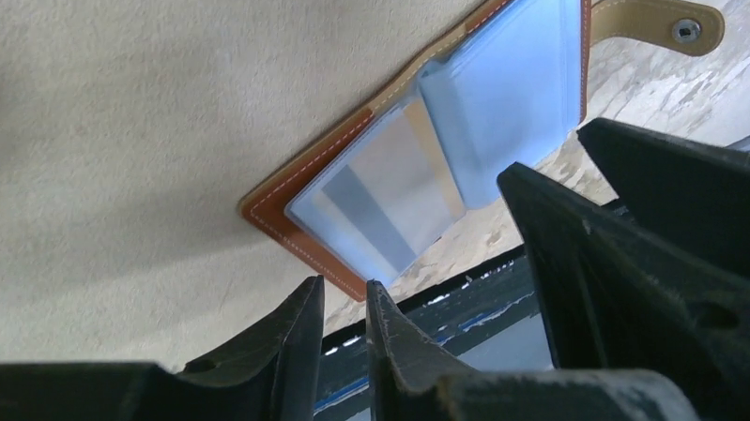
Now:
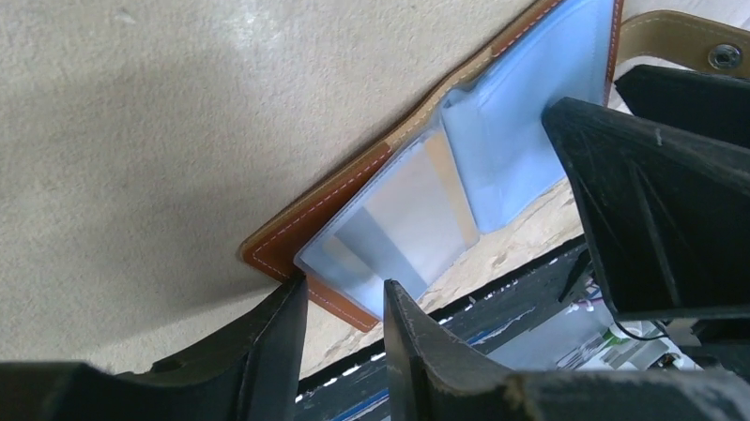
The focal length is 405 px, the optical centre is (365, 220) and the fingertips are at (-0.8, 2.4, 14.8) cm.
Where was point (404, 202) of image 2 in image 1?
[392, 166]
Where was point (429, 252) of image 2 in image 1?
[414, 219]
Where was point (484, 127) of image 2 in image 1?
[460, 100]
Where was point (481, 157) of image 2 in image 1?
[459, 129]
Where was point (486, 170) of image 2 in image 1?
[466, 142]
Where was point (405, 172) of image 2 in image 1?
[386, 136]
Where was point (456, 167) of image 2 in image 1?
[437, 136]
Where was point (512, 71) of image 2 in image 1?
[486, 48]
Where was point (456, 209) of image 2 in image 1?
[439, 179]
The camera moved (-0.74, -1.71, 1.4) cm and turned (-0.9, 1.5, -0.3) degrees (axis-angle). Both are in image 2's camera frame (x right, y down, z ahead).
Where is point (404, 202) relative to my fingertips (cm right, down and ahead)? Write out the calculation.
In image 1: (392, 166)
Lens distortion: small
With the camera's turn undone = (392, 166) rotated by (0.9, -1.5, 0.3) degrees = (382, 160)
Shift in y = 160 − 202 = -42 px
Pixels from centre = 160 − 220 = -60 px
Depth = (focal length × move down − pixels from centre × move ahead) ÷ shift = (405 × (-1.71) − (-60) × 1.4) ÷ (-42) = (-692.55 − (-84)) ÷ (-42) = -608.55 ÷ (-42) = 14.5 cm
Right of the camera = (x − centre x) × depth ÷ focal length = (404 − 365) × 14.5 ÷ 405 = 1.4 cm
Down from the camera = (y − centre y) × depth ÷ focal length = (202 − 220) × 14.5 ÷ 405 = -0.6 cm
From the fingertips = (right, down, depth) − fingertips = (1.4, -0.6, 14.5) − (-0.8, 2.4, 14.8) = (2.2, -3.0, -0.3) cm
Between the fingers? no
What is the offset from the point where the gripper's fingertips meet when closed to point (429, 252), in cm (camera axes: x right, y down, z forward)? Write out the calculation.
In image 1: (414, 219)
Lens distortion: small
With the camera's turn undone = (414, 219) rotated by (0.9, -1.5, 0.3) degrees = (403, 213)
Shift in y = 213 − 252 = -39 px
Pixels from centre = 213 − 220 = -7 px
Depth = (focal length × move down − pixels from centre × move ahead) ÷ shift = (405 × (-1.71) − (-7) × 1.4) ÷ (-39) = (-692.55 − (-9.8)) ÷ (-39) = -682.75 ÷ (-39) = 17.5 cm
Right of the camera = (x − centre x) × depth ÷ focal length = (429 − 365) × 17.5 ÷ 405 = 2.8 cm
Down from the camera = (y − centre y) × depth ÷ focal length = (252 − 220) × 17.5 ÷ 405 = 1.4 cm
From the fingertips = (right, down, depth) − fingertips = (2.8, 1.4, 17.5) − (-0.8, 2.4, 14.8) = (3.6, -1.0, 2.7) cm
Between the fingers? no
